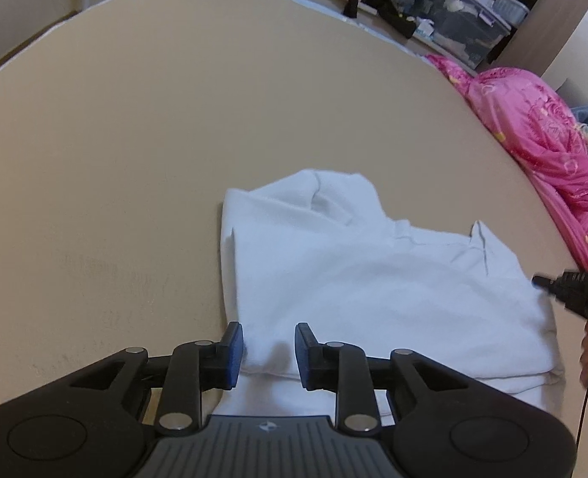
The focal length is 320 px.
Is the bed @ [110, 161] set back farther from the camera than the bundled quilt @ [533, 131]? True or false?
false
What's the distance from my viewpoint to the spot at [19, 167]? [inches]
6.8 inches
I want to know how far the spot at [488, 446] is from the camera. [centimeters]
4.4 centimeters
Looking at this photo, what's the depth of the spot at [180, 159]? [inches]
9.7 inches
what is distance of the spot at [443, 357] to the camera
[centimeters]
22.7 centimeters
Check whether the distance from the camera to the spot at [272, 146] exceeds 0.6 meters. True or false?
false
